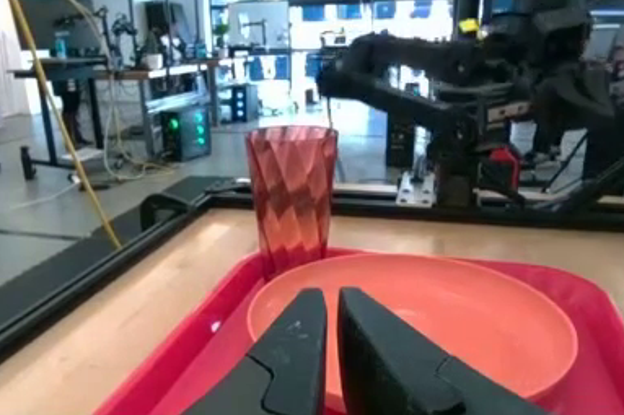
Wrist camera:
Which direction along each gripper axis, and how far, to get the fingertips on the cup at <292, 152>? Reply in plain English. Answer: The fingertips will meet the cup at <292, 152> after a gripper-frame move of 0.007 m left, 0.047 m down and 0.380 m forward.
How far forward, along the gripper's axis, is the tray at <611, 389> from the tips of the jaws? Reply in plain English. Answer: The remaining forward travel before the fingers are even with the tray at <611, 389> is 0.213 m.
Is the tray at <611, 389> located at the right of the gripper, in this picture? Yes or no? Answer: yes
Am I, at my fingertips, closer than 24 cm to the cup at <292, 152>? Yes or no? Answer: no
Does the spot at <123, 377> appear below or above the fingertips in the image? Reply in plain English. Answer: The spot at <123, 377> appears below the fingertips in the image.
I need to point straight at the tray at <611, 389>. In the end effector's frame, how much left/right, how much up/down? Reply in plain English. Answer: In the gripper's frame, pointing the fingers straight at the tray at <611, 389> calls for a shift of 0.219 m right and 0.181 m down.
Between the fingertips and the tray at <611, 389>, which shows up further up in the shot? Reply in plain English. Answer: The fingertips are further up in the shot.
